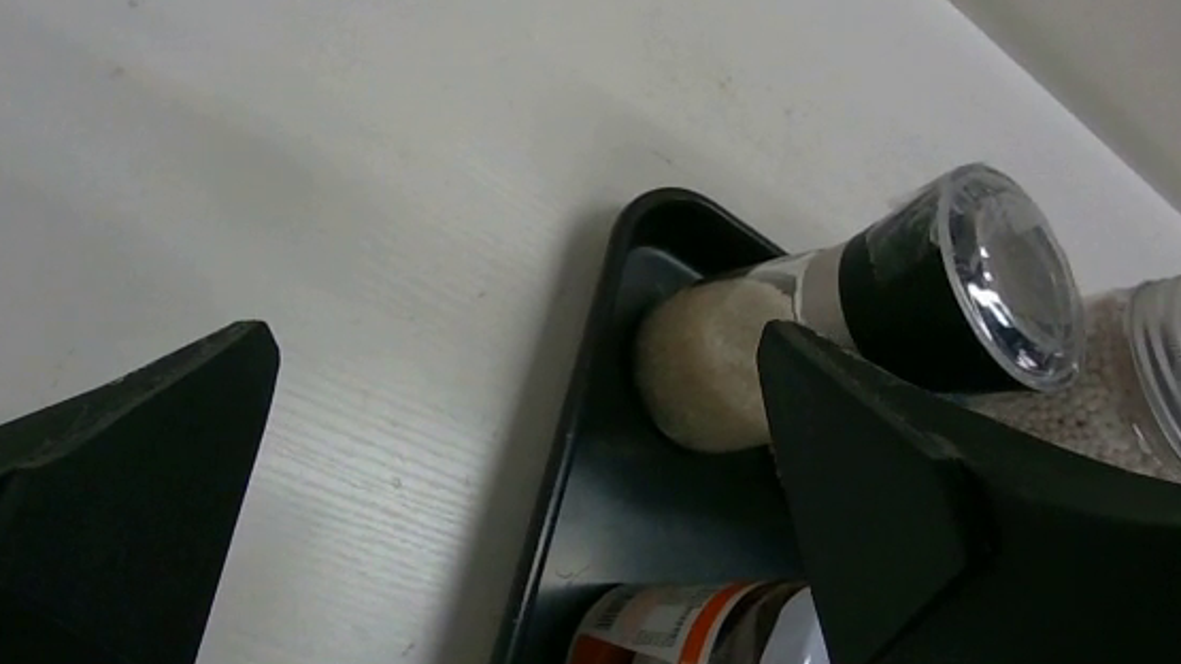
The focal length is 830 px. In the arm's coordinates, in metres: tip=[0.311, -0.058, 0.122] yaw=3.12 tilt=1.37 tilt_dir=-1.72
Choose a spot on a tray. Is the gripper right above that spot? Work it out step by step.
Tray: pixel (633, 507)
Where the gripper would land: (303, 451)
Offset right in the picture: about 0.117 m
Offset up in the picture: about -0.005 m
Picture right, in the arm's axes = (cos(yaw), sin(yaw)) = (cos(3.12), sin(3.12)) = (-1.000, 0.022)
Picture up, in the arm's axes = (-sin(yaw), cos(yaw)) = (-0.022, -1.000)
Move = offset right * picture right + offset up * picture up = 0.117 * (-1.000, 0.022) + (-0.005) * (-0.022, -1.000) = (-0.117, 0.008) m
New position = tip + move = (0.311, -0.058) + (-0.117, 0.008) = (0.194, -0.050) m
Length of the move = sqrt((-0.117)^2 + 0.008^2) = 0.117 m
Lined up (within 0.02 m)? 0.117 >= 0.02, so no
